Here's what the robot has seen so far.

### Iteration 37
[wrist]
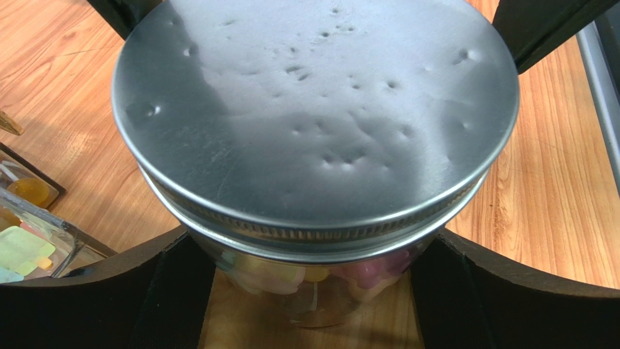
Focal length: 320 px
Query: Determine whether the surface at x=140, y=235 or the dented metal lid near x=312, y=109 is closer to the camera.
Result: the dented metal lid near x=312, y=109
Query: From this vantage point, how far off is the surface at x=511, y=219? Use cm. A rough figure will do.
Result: 15 cm
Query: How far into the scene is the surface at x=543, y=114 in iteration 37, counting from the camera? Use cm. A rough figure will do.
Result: 19 cm
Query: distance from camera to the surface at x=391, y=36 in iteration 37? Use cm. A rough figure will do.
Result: 7 cm

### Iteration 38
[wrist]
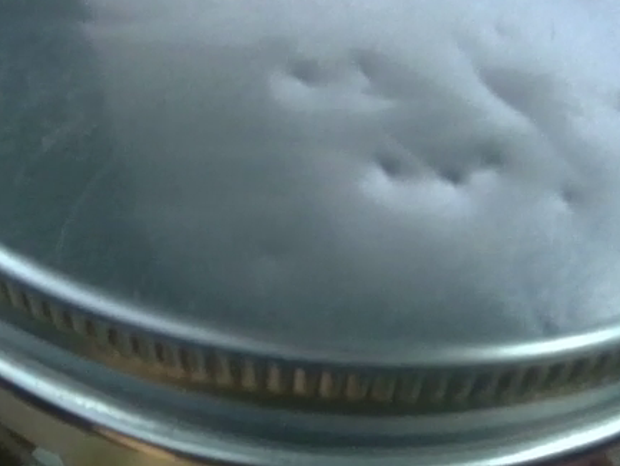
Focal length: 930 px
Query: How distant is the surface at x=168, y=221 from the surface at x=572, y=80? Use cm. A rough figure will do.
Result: 3 cm
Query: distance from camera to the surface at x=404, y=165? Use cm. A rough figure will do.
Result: 6 cm
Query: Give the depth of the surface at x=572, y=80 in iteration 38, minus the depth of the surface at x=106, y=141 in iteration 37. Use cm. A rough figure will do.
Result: -12 cm
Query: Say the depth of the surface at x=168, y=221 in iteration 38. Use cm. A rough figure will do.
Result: 5 cm
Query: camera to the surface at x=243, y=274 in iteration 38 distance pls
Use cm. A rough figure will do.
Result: 5 cm
